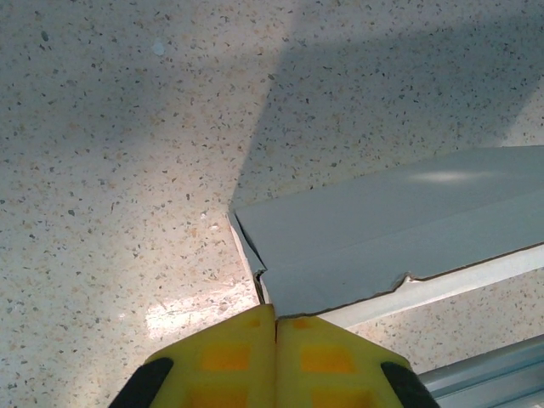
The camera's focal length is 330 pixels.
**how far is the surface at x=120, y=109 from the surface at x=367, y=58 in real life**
17.0 centimeters

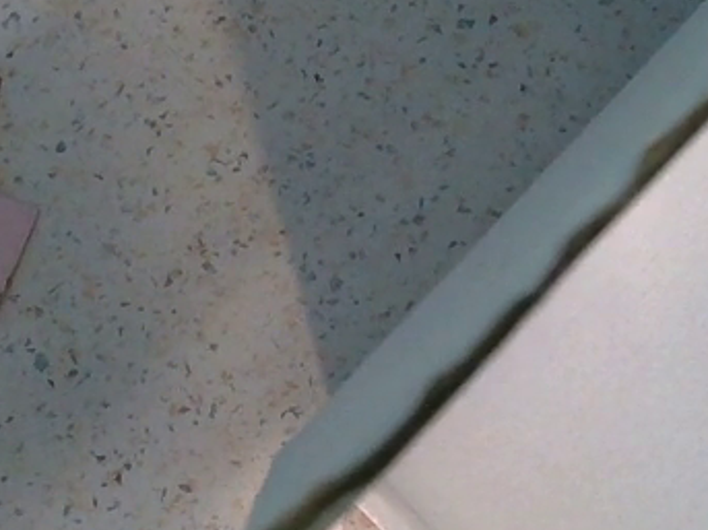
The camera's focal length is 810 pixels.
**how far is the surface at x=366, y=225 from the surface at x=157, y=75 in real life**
7.6 centimeters

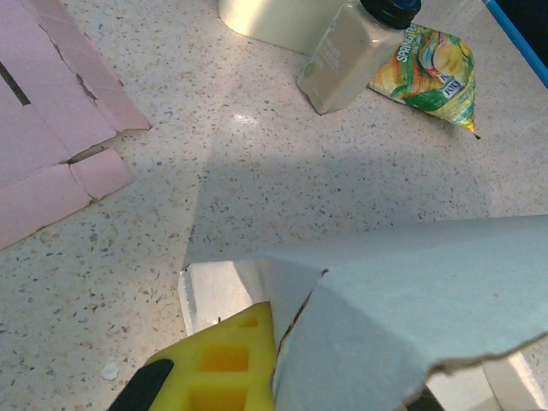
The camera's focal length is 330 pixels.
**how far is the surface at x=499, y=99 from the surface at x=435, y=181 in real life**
22.4 centimeters

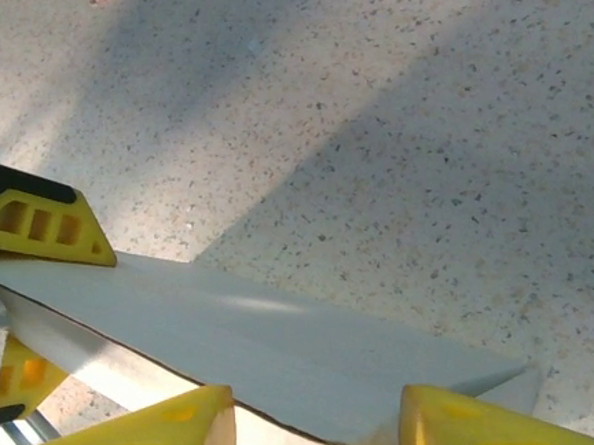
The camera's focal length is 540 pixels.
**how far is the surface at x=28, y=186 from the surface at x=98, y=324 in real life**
7.0 centimeters

